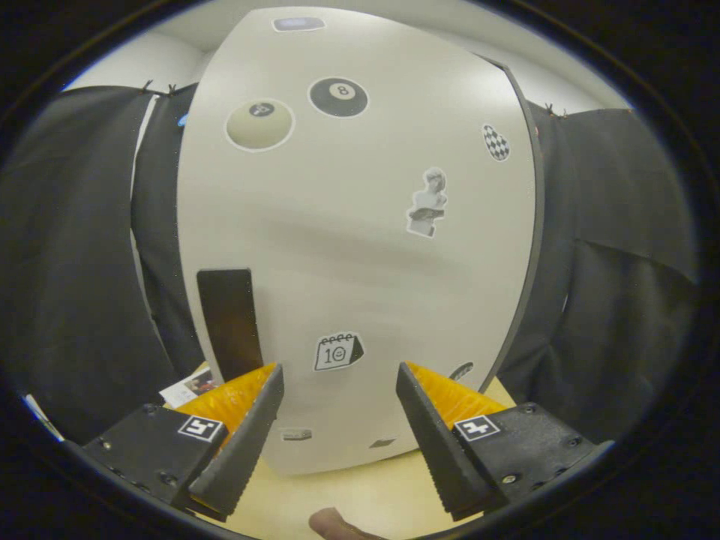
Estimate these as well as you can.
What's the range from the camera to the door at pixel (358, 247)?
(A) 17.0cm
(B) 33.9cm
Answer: (A) 17.0cm
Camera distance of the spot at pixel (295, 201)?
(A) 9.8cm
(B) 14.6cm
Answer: (B) 14.6cm
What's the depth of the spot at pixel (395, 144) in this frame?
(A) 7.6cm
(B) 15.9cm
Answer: (B) 15.9cm
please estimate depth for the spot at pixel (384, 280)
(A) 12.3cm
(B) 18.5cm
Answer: (B) 18.5cm
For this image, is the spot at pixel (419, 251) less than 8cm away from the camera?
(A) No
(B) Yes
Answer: (A) No
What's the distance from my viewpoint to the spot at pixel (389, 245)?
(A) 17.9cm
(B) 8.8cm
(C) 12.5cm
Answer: (A) 17.9cm
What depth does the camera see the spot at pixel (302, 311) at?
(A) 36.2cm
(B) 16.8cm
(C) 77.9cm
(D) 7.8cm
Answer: (B) 16.8cm
